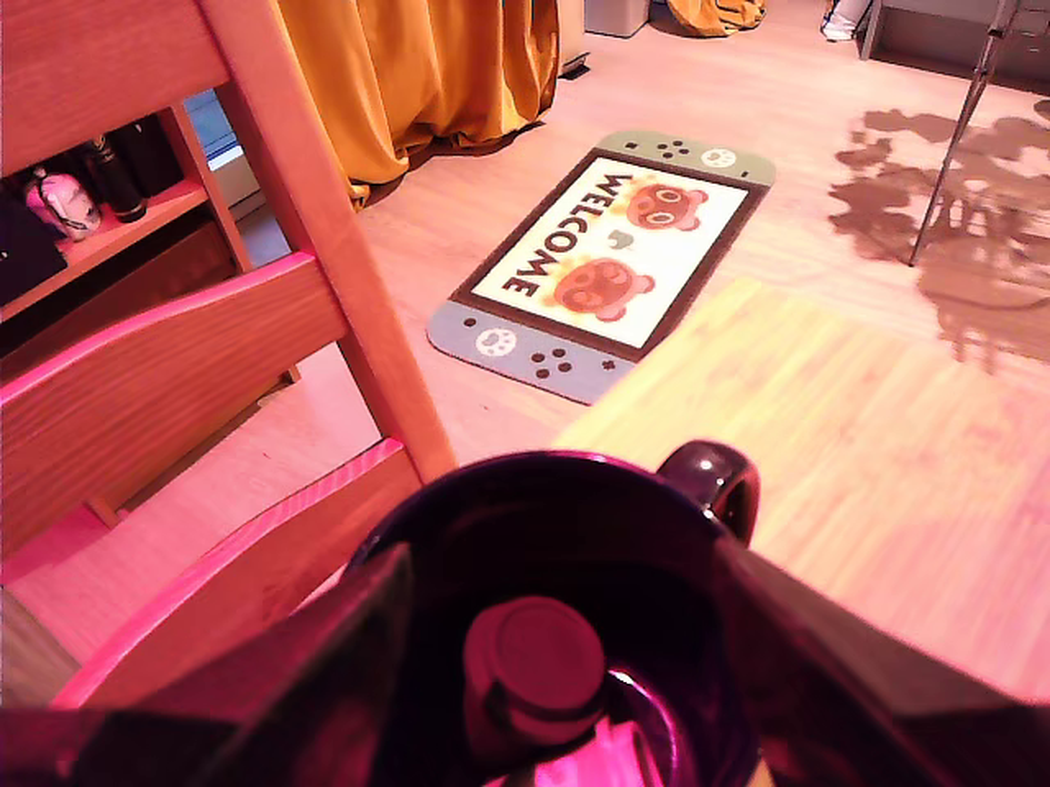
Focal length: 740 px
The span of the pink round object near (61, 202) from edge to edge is 6.4 centimetres.
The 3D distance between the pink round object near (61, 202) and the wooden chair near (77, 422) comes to 82.1 centimetres.
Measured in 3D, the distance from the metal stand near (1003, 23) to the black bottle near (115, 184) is 145.5 centimetres.
